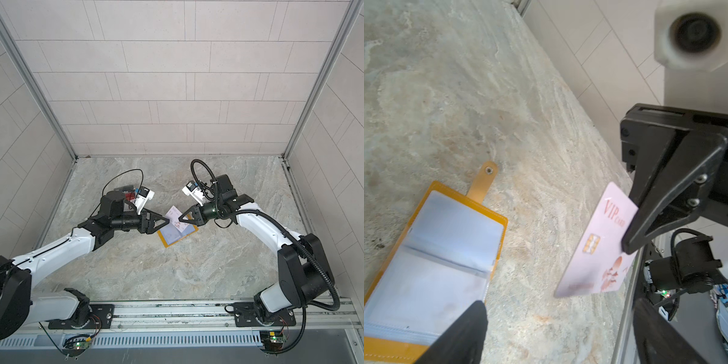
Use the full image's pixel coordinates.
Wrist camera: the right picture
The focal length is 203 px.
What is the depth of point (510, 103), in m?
0.411
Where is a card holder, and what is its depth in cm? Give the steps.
Position in the image: (426, 261)
Endpoints: (393, 247), (483, 300)
Size in pixels = √((483 - 393)² + (300 - 247)²) = 104 px
Actual size ≈ 10.2 cm
Depth = focal length × actual size / size in pixels = 203 × 10.2 / 104 = 19.9 cm
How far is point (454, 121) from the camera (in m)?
0.304
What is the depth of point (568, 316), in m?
0.299
